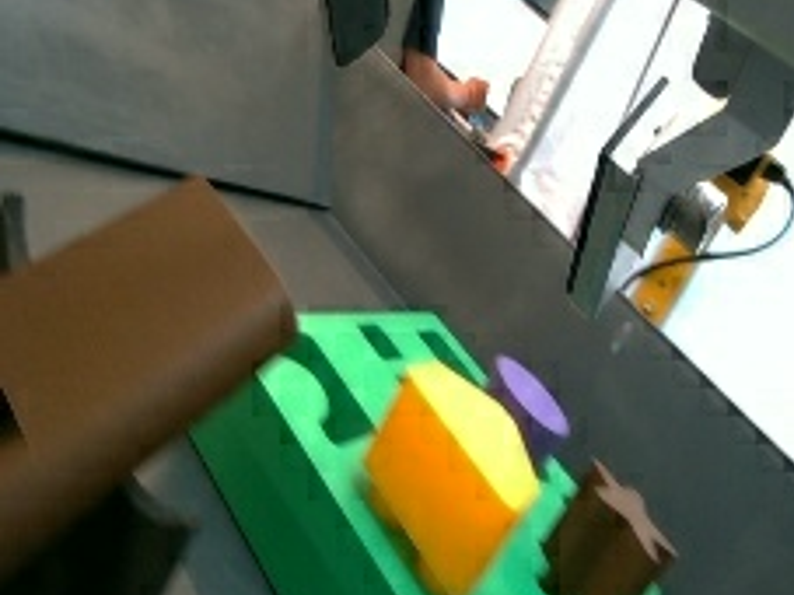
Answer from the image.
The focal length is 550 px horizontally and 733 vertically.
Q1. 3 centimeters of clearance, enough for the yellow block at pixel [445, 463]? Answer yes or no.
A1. no

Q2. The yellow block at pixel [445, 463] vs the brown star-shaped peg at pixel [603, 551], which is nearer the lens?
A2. the yellow block

